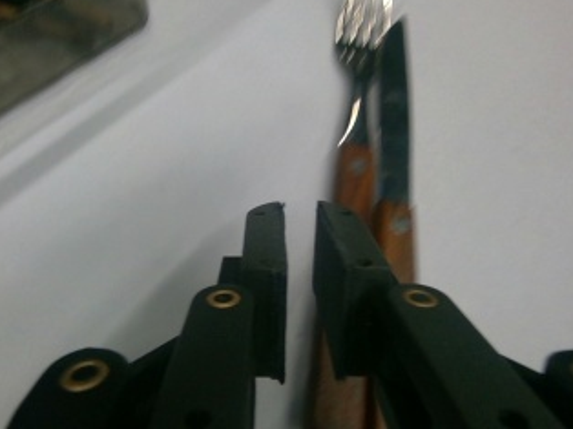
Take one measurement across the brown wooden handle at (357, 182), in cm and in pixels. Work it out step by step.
Physical size ≈ 1.4 cm
Edges: (336, 181), (374, 184)
Size in the image = √((374 - 336)² + (184 - 181)²) = 38 px
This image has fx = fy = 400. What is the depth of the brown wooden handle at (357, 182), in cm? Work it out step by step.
Depth = focal length · physical size / size in the image = 400 · 1.4 / 38 = 14.7 cm
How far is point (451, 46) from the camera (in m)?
0.191
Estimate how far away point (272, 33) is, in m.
0.185
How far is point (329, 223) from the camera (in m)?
0.092
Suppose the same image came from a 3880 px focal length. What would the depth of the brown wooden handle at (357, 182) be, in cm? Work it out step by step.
Depth = focal length · physical size / size in the image = 3880 · 1.4 / 38 = 142.9 cm
